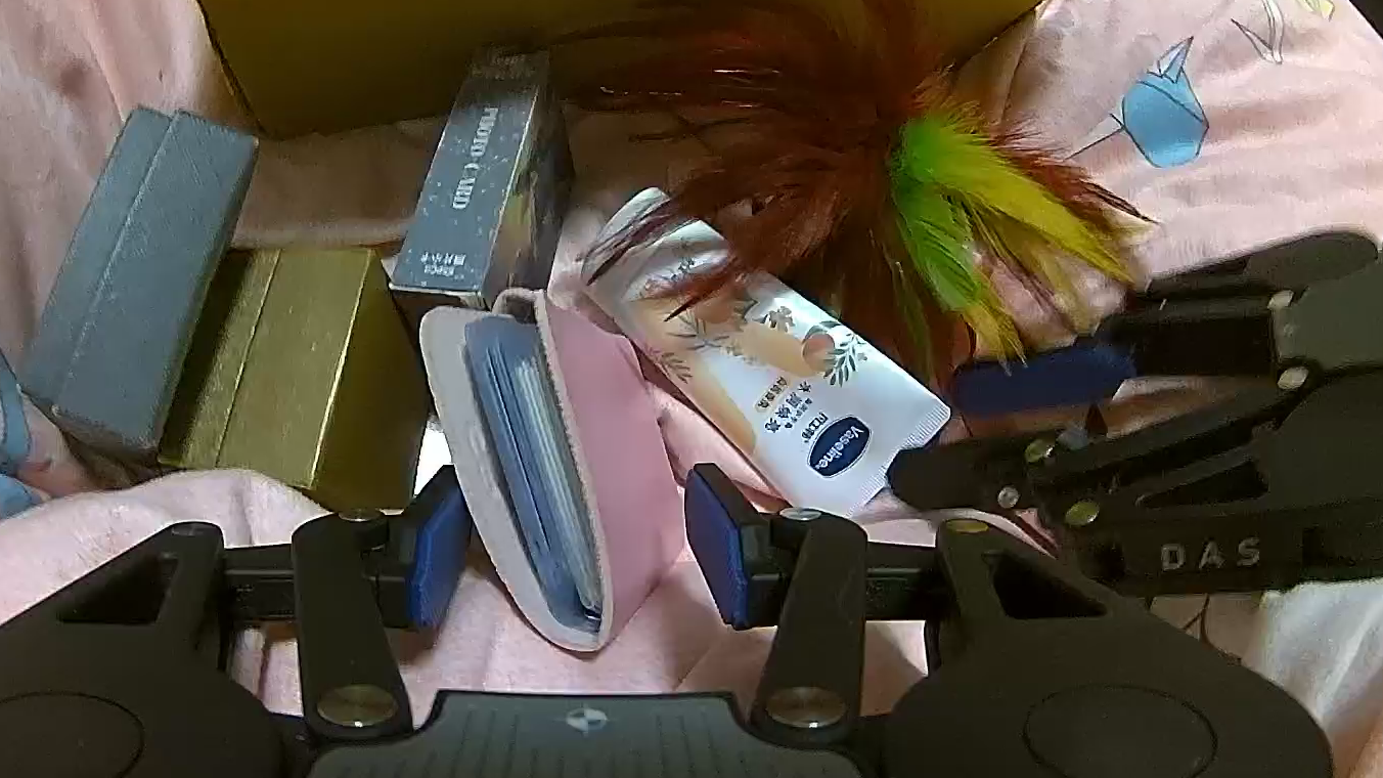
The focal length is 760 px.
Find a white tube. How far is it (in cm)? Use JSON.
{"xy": [770, 359], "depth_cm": 19.9}
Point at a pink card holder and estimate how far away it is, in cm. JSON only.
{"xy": [561, 468], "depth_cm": 14.3}
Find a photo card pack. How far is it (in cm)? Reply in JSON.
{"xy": [488, 182], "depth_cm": 19.2}
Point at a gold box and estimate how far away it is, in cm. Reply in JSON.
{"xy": [295, 376], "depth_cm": 16.0}
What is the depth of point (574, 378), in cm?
15.0
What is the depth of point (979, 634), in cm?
6.5
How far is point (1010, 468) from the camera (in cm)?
15.5
